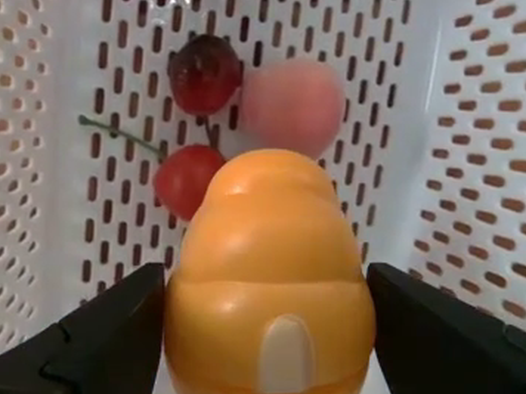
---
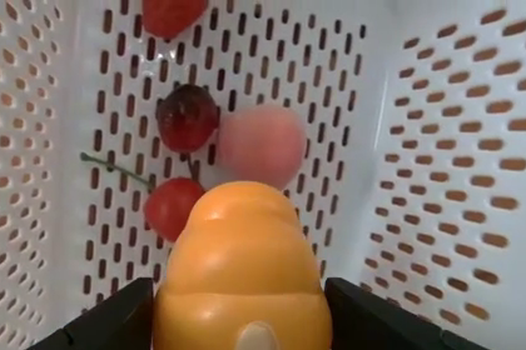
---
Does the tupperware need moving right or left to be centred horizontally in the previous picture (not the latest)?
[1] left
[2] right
[1] left
